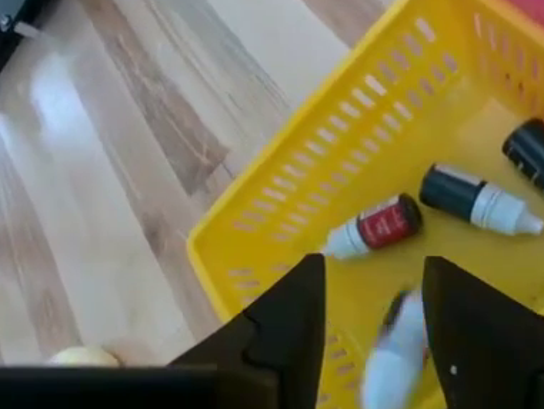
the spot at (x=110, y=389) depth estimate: 4 cm.
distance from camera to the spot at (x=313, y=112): 18 cm.
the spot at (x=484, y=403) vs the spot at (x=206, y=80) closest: The spot at (x=484, y=403).
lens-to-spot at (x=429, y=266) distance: 10 cm.
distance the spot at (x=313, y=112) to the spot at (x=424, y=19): 6 cm.
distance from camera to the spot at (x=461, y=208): 17 cm.
